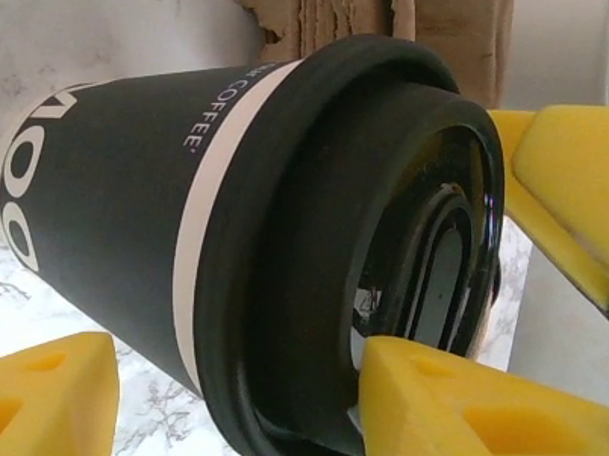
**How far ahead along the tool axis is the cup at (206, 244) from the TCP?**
around 0.6cm

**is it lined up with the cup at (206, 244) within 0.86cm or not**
no

